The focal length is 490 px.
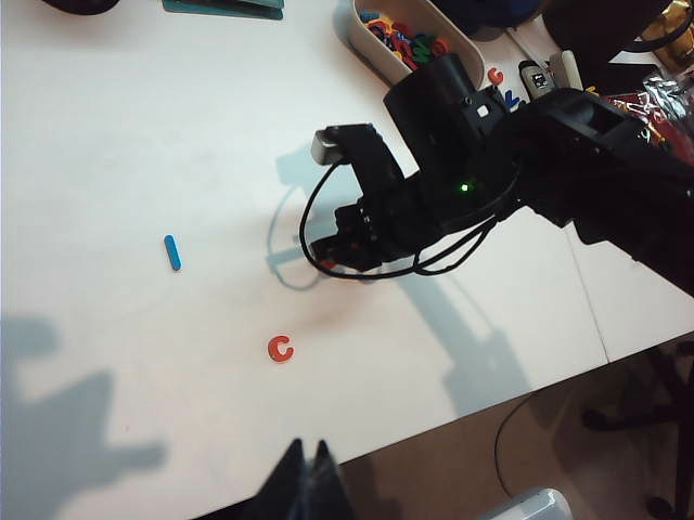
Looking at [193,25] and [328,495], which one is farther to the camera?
[193,25]

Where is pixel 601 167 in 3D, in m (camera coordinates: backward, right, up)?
(-0.258, 0.128, 0.049)

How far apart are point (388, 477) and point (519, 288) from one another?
922 millimetres

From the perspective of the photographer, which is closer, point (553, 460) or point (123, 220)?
point (123, 220)

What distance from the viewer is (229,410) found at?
42.8 centimetres

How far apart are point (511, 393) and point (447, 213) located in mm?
302

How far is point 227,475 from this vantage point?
414 millimetres

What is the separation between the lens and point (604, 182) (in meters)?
0.259

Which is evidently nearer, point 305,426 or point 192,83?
point 305,426

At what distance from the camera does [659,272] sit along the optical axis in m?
0.260

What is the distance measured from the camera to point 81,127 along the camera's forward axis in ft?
1.429

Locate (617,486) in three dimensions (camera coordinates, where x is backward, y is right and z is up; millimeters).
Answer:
(-1671, 883, -764)

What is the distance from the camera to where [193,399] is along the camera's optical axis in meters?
0.418

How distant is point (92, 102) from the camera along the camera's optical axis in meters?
0.445

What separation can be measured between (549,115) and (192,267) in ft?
1.049

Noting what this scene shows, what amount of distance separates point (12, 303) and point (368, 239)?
28.1 cm

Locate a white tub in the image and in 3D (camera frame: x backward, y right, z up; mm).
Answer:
(418, 49), at (-609, 76, 262)

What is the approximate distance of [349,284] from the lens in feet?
1.669
